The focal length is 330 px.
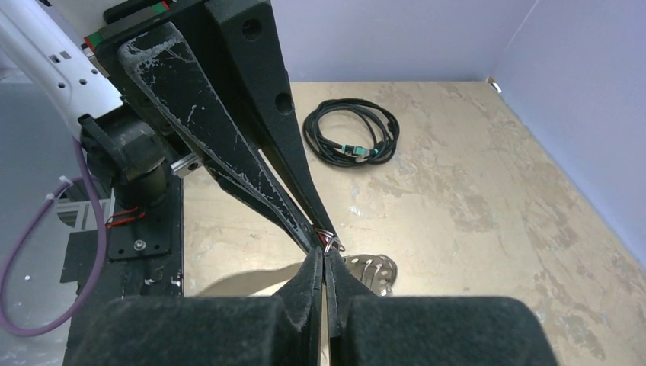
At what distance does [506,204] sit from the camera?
1.891 feet

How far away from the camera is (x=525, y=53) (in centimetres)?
75.3

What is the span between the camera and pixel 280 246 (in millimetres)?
455

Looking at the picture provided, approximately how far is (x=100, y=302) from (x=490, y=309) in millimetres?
449

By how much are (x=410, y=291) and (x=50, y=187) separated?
50.8cm

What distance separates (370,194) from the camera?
1.766ft

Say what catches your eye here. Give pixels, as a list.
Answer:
- keyring (329,239)

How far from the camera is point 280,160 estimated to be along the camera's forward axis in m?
0.15

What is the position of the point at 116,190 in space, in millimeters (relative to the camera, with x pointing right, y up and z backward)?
(-268, -3, -415)

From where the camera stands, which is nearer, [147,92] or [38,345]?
[147,92]

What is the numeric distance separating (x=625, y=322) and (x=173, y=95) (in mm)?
644

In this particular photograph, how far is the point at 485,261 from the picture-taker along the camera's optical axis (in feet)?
1.63

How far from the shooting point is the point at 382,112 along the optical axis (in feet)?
2.13

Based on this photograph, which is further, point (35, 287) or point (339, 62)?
point (339, 62)

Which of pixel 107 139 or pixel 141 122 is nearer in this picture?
pixel 107 139

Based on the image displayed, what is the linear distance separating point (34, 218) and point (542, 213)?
2.501 feet

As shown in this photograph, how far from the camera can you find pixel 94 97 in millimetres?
338

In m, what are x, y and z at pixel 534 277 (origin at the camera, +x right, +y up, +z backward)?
(0.310, -0.136, -0.495)
